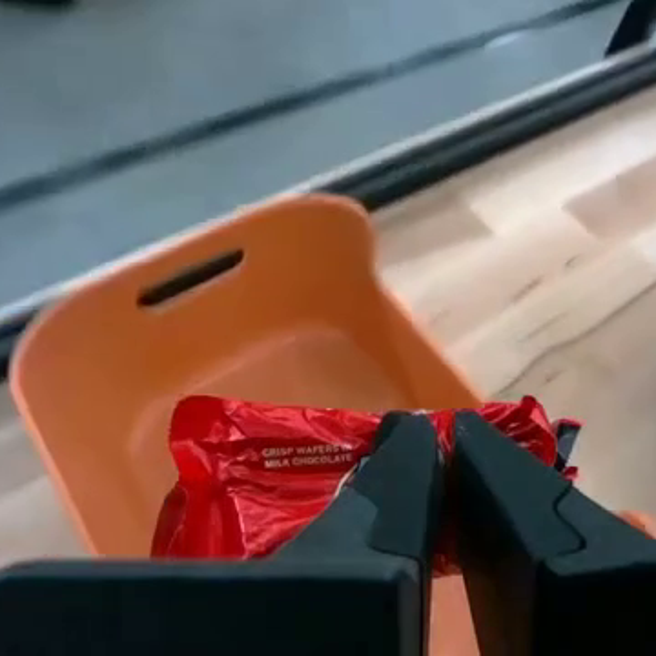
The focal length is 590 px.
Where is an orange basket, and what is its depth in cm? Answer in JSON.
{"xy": [221, 338], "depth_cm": 26.4}
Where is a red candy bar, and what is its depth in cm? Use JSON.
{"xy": [277, 478], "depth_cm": 11.4}
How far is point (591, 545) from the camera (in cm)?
6.1
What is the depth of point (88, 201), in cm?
138.7
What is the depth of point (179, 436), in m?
0.117
